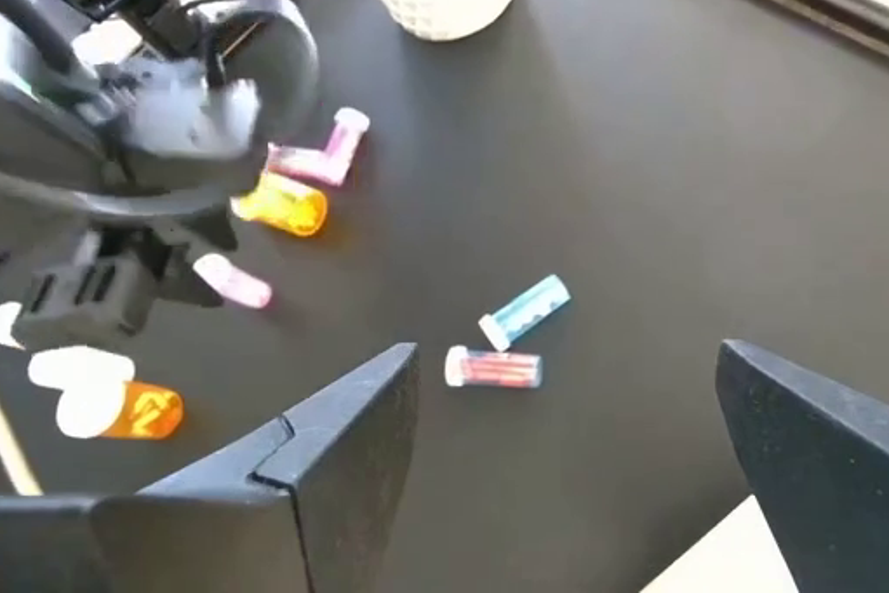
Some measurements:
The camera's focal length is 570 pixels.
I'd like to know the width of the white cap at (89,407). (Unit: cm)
about 4.6 cm
